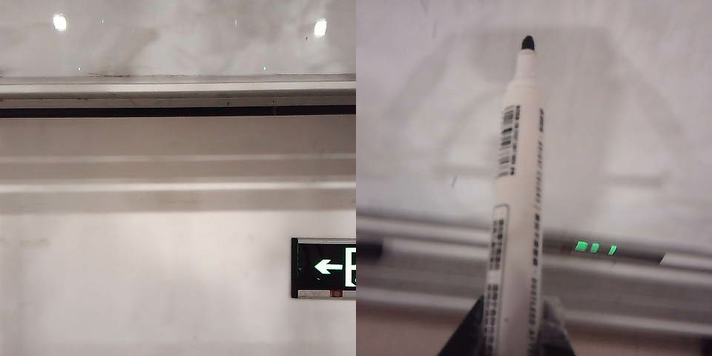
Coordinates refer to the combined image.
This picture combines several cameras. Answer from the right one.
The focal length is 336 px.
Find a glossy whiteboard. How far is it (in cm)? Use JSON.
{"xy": [657, 111], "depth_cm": 21.8}
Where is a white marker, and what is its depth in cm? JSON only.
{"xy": [517, 193], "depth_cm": 9.3}
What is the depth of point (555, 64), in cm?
19.9
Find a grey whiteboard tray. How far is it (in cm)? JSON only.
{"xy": [687, 289], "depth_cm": 35.1}
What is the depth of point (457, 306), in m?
0.311
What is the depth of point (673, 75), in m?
0.199
